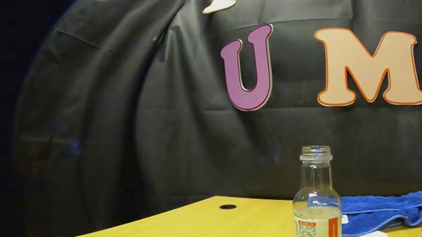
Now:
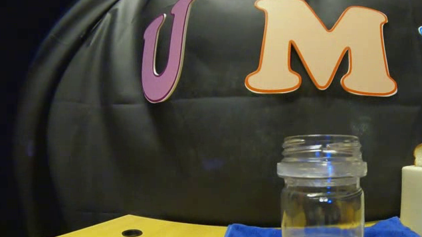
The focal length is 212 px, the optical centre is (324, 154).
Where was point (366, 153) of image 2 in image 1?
[402, 147]
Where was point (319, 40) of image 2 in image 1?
[366, 64]
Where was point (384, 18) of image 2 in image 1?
[413, 39]
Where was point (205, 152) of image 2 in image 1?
[289, 146]
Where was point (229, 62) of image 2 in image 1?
[302, 82]
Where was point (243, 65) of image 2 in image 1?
[313, 84]
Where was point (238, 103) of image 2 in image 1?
[312, 112]
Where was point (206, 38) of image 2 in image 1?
[281, 62]
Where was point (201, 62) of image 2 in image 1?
[280, 81]
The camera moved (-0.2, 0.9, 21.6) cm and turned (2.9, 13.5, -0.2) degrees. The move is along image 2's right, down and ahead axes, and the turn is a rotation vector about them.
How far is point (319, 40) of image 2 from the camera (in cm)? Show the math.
Match in image 1: (366, 64)
Lens distortion: too large to triangulate
Depth ≈ 43.7 cm
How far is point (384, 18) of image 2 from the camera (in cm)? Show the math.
Match in image 1: (413, 39)
Lens distortion: too large to triangulate
Depth ≈ 47.6 cm
